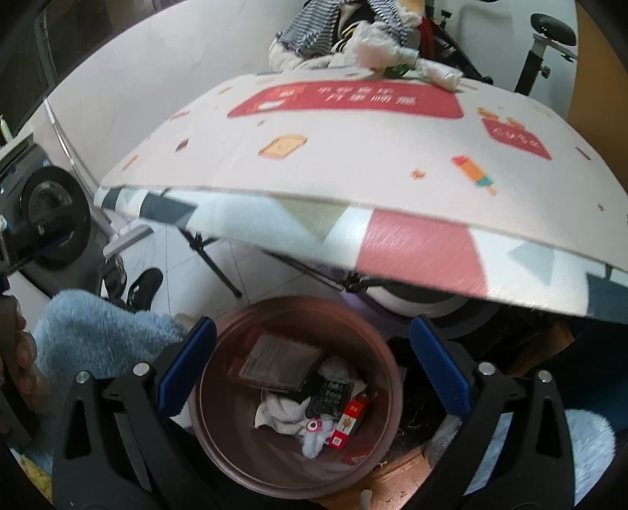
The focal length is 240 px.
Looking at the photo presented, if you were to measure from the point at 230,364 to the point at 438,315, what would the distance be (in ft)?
1.177

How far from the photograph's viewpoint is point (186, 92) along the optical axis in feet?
2.811

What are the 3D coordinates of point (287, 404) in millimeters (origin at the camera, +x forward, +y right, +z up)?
(379, -49, -281)

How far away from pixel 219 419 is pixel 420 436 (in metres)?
0.425

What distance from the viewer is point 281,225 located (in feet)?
0.566

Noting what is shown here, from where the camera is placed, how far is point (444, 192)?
6.16 inches

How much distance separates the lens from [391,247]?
0.145 meters

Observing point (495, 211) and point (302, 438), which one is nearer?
point (495, 211)

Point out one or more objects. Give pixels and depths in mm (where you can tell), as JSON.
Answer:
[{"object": "brown round trash bin", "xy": [220, 443], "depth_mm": 215}, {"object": "blue fluffy cloth", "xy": [98, 334]}, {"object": "table mat", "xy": [353, 157], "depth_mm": 200}]

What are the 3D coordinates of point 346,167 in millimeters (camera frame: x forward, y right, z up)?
(192, 27, 70)

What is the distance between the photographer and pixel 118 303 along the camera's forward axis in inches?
29.02

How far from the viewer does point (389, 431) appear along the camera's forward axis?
0.190 meters

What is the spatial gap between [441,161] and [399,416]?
0.252 m

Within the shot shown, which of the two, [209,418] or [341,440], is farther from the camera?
[341,440]

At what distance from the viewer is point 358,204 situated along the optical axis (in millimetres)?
165

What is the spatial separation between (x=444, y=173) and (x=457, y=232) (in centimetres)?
6.3

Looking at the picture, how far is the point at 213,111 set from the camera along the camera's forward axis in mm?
397

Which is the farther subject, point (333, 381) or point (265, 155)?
point (333, 381)
